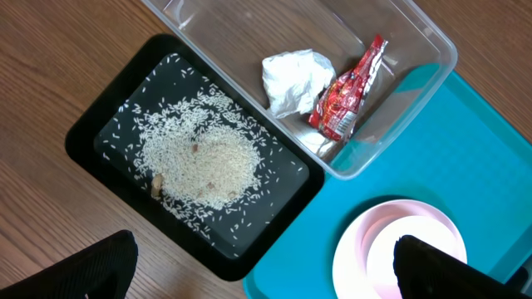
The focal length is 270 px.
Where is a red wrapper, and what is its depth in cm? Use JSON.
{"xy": [333, 116], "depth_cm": 32.8}
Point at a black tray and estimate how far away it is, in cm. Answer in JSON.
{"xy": [229, 257], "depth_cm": 36.5}
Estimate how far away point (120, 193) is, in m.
0.339
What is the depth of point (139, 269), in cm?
36.2
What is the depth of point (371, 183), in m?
0.372
